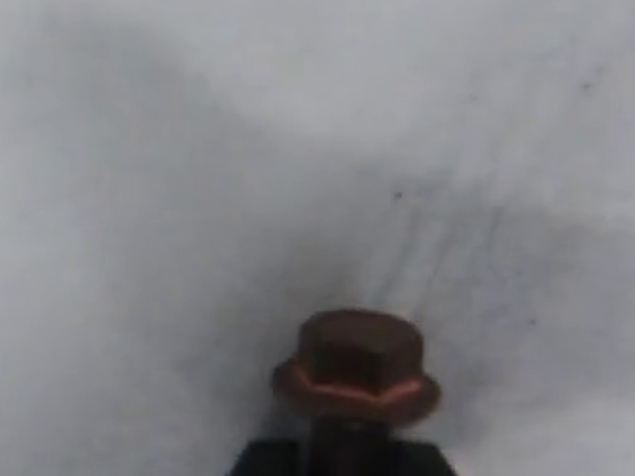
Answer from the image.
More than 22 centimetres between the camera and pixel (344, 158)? no
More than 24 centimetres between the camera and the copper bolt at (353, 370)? no
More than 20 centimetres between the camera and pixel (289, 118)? no
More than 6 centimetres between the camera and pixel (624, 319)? yes
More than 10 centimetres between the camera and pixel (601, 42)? yes
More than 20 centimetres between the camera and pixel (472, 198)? no
